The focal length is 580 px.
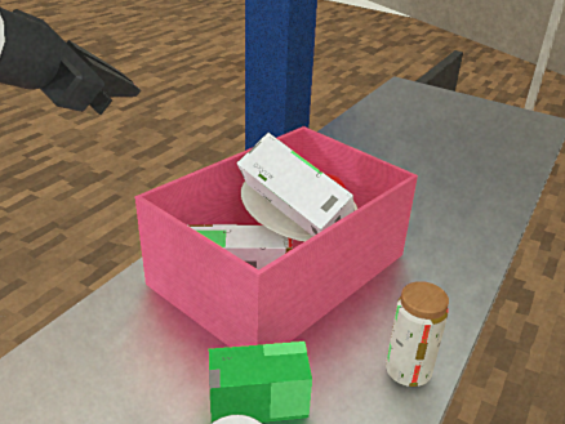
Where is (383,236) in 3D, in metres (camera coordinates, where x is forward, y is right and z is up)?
(0.970, 0.172, -0.042)

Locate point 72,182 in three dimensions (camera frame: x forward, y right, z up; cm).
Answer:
(246.8, -86.2, 12.1)

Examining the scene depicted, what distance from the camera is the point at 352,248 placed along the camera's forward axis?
2.959 feet

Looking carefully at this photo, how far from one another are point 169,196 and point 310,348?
1.057ft

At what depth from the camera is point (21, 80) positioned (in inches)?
19.88

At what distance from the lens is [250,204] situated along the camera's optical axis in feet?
3.104

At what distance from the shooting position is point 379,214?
0.926 m

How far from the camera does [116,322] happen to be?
898 mm

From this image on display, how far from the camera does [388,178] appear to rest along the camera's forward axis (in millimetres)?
1012

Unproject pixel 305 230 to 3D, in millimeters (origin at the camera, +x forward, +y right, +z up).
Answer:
(917, 36, -29)

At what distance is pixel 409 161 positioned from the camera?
1384 mm

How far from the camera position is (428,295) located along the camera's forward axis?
0.751 metres

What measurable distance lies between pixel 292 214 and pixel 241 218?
0.202 metres

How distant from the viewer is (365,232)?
91.4 cm
